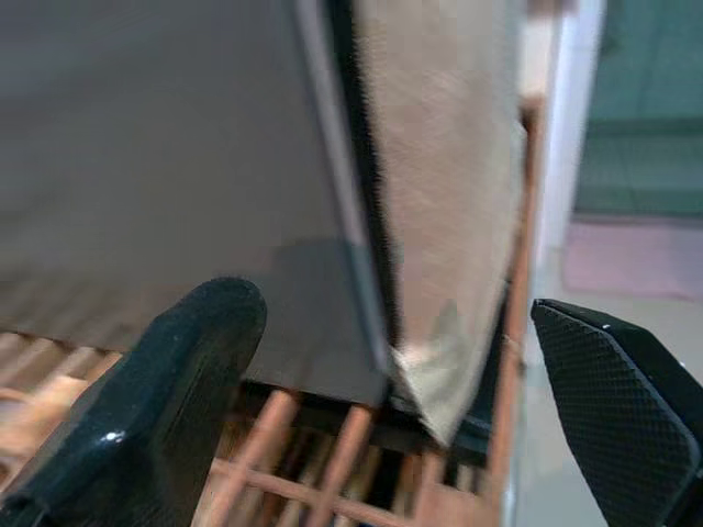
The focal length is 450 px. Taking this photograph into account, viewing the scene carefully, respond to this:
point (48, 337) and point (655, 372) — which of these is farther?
point (48, 337)

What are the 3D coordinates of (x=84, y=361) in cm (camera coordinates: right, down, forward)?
(-18.3, 6.4, 30.3)

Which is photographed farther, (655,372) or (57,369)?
(57,369)

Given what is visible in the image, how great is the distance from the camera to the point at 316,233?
6.93 inches

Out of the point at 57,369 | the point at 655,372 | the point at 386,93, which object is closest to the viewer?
the point at 655,372

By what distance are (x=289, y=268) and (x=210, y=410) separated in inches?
4.72

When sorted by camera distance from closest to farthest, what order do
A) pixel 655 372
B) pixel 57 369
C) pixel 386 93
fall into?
1. pixel 655 372
2. pixel 386 93
3. pixel 57 369

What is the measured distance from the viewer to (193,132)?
16.2 cm

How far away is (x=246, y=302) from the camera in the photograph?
0.091m

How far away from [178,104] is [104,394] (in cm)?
12.5

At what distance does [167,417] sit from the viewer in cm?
6.1

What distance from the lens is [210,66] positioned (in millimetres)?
143

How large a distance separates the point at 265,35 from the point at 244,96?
22 millimetres

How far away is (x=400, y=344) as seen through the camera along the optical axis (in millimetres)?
199

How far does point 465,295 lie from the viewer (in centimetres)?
20.4

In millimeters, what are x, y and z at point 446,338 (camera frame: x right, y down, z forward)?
(41, 32, 199)

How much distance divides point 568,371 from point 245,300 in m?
0.066

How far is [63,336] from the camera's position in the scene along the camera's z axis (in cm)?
32.8

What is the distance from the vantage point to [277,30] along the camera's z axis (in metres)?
0.129

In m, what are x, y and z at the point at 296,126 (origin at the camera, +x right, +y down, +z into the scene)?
(-0.019, -0.046, 0.148)

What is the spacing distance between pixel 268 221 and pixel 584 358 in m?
0.128

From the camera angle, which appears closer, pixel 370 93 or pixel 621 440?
pixel 621 440
